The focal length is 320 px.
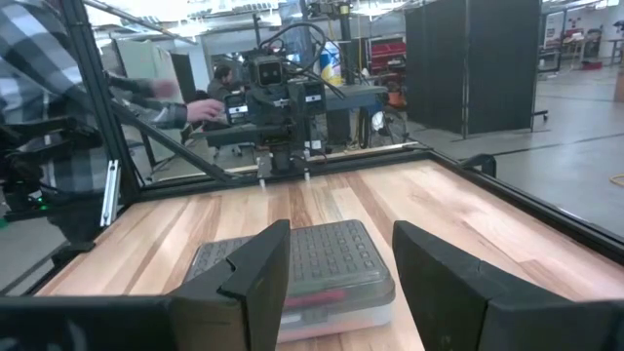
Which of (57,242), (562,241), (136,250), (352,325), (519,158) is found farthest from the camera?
(519,158)

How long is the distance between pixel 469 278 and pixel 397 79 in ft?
16.77

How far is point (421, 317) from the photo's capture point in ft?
0.28

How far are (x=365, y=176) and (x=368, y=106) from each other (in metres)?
0.84

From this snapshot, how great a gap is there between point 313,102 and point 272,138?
7.19 inches

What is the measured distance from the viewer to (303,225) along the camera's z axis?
53.0 cm

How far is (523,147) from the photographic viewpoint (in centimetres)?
340.8

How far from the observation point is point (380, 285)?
0.955 ft

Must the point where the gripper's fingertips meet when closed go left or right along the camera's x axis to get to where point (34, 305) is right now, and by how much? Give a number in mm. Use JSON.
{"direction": "left", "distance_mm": 41}

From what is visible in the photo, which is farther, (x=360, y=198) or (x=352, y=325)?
(x=360, y=198)

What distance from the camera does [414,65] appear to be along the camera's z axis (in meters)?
4.57

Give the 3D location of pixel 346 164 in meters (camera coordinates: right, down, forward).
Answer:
(0.088, -0.034, 0.809)

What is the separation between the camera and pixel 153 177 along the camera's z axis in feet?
3.06

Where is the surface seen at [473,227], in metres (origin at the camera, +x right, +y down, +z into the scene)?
(0.234, 0.073, 0.457)

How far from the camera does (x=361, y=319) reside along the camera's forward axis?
0.30 meters

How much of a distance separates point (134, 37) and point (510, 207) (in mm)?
4709

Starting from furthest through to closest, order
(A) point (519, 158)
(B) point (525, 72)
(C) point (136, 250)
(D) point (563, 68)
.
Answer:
(D) point (563, 68), (B) point (525, 72), (A) point (519, 158), (C) point (136, 250)

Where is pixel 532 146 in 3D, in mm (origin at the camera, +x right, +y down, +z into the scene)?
(2398, -335, 3402)

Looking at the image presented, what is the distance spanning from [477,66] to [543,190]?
1925mm

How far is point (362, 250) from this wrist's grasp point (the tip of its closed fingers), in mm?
232

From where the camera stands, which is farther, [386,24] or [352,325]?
[386,24]

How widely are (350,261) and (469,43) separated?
13.707 ft

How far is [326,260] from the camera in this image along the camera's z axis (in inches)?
12.60

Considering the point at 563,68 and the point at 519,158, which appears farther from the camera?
the point at 563,68

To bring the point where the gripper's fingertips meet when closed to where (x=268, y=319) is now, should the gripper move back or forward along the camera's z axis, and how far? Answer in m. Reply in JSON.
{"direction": "back", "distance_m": 0.033}

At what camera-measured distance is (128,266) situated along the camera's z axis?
1.541ft

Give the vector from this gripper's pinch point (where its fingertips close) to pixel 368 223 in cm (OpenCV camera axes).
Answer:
(7.9, 5.6, 39.8)
